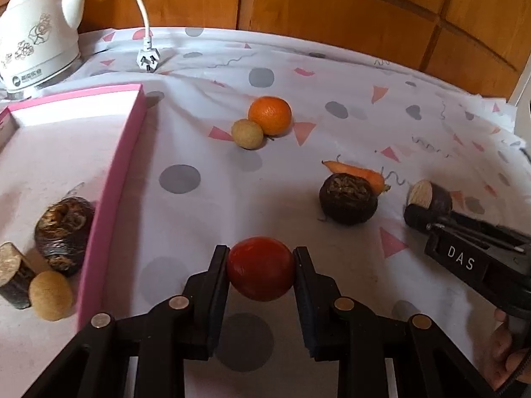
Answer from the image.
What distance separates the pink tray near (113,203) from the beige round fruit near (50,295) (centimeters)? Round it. That's roughly 7 centimeters.
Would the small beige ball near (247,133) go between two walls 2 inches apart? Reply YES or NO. YES
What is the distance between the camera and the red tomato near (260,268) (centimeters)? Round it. The depth is 10 centimeters.
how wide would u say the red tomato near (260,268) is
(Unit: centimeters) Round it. Roughly 3 centimeters.
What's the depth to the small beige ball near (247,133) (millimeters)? Somewhere near 211 millimeters.
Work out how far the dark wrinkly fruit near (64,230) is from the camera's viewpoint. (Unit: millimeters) 111 millimeters or so.
